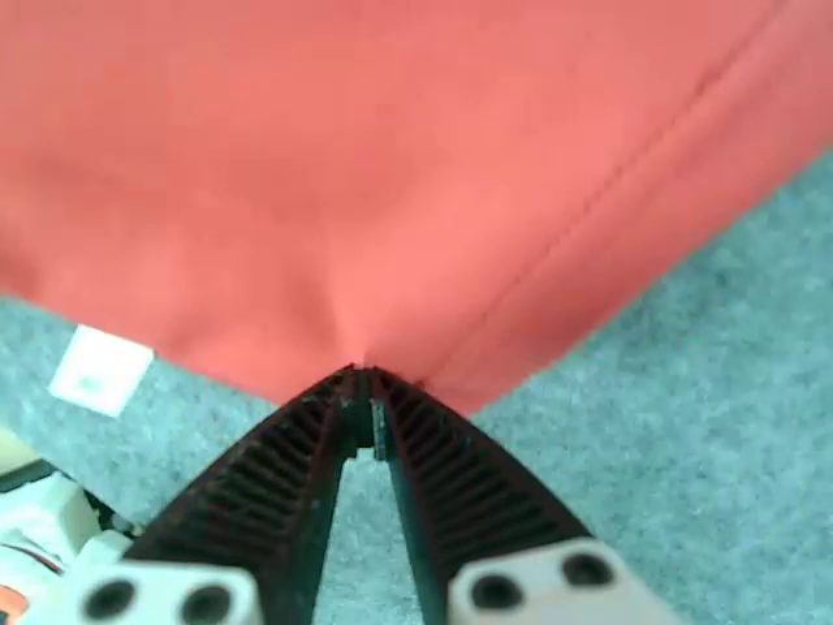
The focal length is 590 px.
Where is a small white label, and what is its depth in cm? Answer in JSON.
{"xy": [99, 369], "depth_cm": 16.8}
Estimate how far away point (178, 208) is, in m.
0.14
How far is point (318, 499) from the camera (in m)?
0.10
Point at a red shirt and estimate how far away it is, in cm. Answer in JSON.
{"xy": [392, 171], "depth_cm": 12.7}
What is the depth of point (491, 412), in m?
0.16
